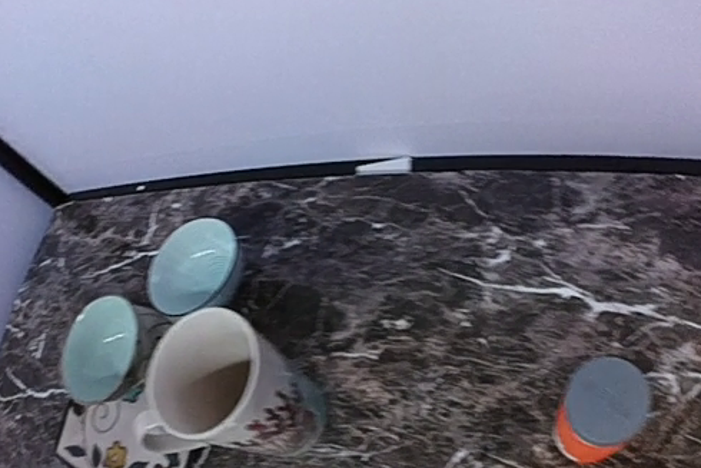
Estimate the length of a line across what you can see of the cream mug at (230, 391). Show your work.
Real span ≈ 9.1 cm
Edge pixels: (230, 445), (231, 310)
Apparent span = √((231 − 230)² + (445 − 310)²) = 135 px
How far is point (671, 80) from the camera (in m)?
0.360
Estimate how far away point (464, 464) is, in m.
0.366
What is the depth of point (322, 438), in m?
0.408
